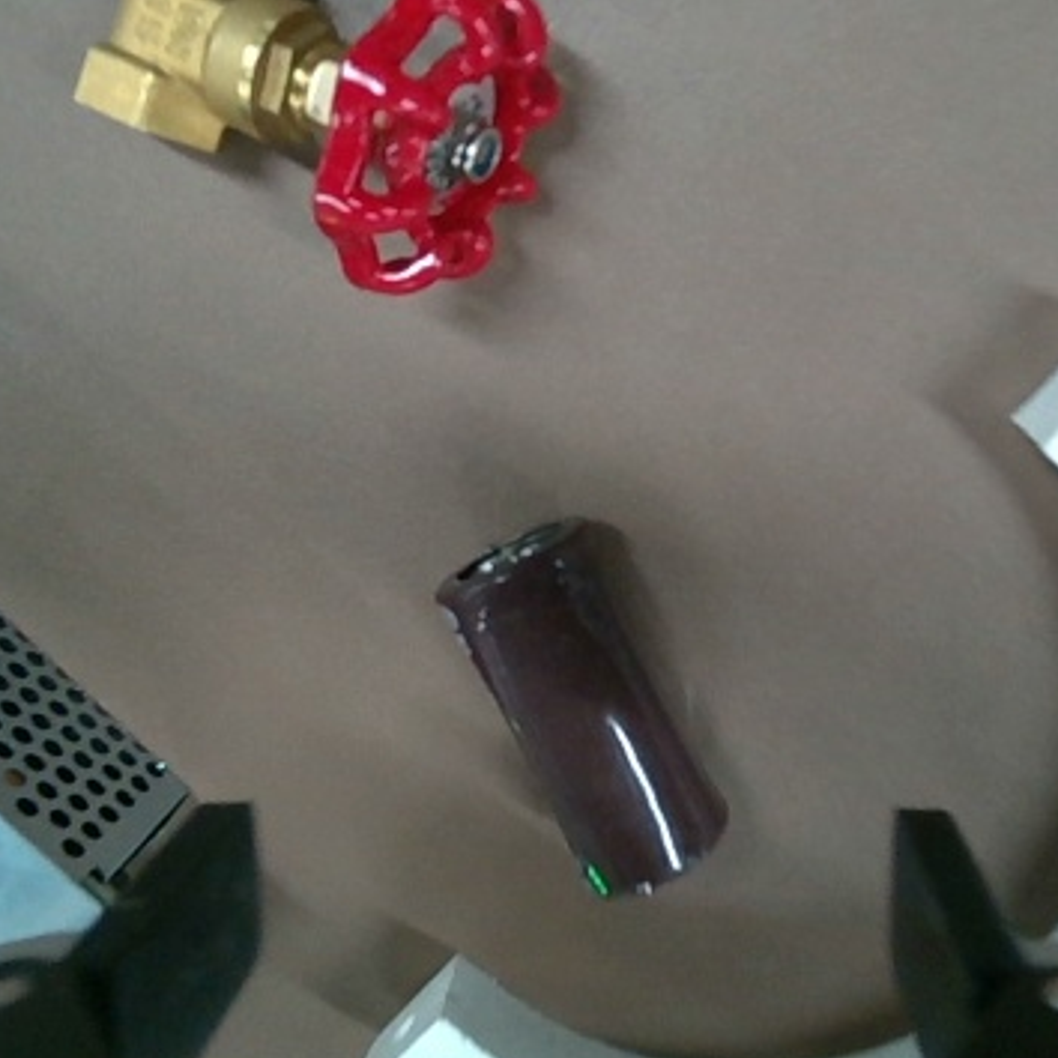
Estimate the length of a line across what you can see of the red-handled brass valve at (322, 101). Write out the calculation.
Physical size: about 7.0 cm
Edges: (104, 43), (520, 154)
Apparent size = sqrt((520 - 104)^2 + (154 - 43)^2) = 431 px
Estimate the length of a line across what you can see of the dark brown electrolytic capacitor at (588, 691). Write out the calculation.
Physical size: about 6.4 cm
Edges: (510, 544), (684, 871)
Apparent size = sqrt((684 - 510)^2 + (871 - 544)^2) = 370 px
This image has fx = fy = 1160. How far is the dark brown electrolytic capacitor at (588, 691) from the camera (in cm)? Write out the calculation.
Depth = focal length * physical size / apparent size = 1160 * 6.4 / 370 = 20.1 cm
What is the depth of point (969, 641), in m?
0.22
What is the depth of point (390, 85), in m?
0.16
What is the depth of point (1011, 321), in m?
0.21
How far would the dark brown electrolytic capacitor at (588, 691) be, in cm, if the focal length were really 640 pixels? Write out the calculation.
Depth = focal length * physical size / apparent size = 640 * 6.4 / 370 = 11.1 cm
